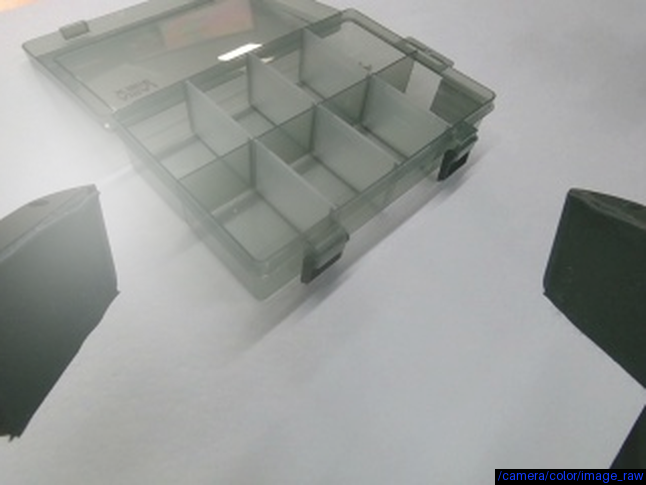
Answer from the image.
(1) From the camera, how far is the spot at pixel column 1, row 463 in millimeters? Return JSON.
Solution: {"result_mm": 168}
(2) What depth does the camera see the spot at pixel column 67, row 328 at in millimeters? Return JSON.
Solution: {"result_mm": 73}
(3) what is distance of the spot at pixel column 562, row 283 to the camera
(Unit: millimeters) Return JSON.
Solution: {"result_mm": 88}
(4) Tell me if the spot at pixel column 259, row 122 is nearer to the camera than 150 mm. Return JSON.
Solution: {"result": false}
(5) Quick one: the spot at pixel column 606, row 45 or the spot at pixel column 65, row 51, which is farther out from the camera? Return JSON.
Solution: {"result": "spot at pixel column 606, row 45"}
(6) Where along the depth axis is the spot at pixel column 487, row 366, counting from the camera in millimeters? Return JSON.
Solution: {"result_mm": 221}
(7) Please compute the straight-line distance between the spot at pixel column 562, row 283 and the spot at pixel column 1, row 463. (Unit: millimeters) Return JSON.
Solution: {"result_mm": 209}
